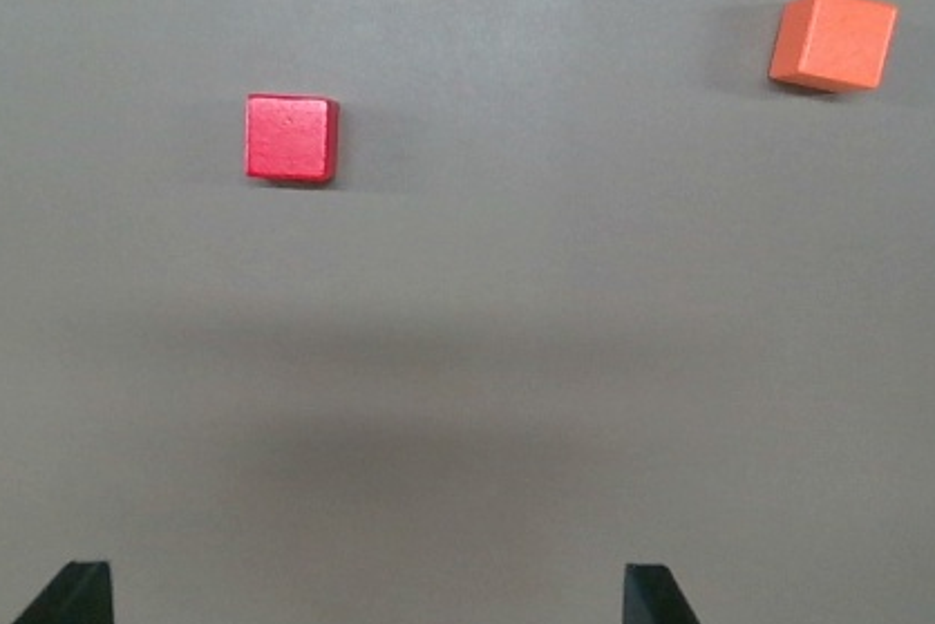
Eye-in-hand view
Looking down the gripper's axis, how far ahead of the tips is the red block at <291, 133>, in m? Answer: 0.357
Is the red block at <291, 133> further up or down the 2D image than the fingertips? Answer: up
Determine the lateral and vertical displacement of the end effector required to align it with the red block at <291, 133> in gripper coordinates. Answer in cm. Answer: left by 6.9 and up by 10.4
